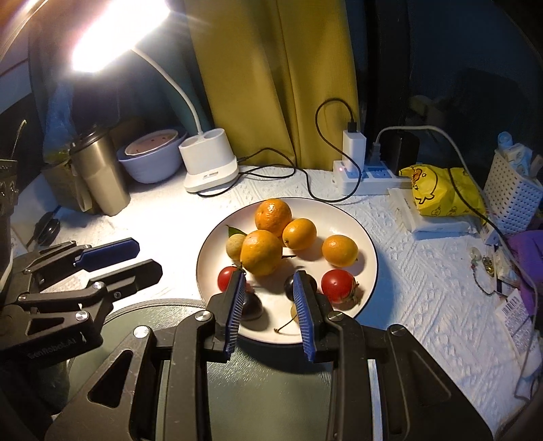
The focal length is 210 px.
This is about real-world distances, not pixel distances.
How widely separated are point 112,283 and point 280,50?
33.9 centimetres

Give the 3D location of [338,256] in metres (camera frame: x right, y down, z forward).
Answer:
(0.066, 0.033, 0.191)

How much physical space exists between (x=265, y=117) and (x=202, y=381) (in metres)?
0.353

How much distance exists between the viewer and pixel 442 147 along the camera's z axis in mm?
248

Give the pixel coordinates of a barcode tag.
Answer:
(515, 302)

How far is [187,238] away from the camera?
0.266 meters

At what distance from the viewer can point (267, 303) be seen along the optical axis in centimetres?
18.4

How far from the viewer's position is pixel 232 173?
343 mm

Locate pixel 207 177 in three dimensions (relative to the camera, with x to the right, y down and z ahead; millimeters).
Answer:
(-108, -77, 348)

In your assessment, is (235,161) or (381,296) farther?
(235,161)

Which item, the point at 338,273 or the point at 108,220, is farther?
the point at 108,220

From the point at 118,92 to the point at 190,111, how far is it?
23.6cm

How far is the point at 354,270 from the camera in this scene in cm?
18.9

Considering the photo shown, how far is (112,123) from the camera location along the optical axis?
33.8 centimetres

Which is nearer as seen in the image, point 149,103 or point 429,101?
point 429,101

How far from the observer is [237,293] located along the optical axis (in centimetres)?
9.8

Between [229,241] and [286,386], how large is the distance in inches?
6.07

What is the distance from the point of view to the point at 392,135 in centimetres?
26.0
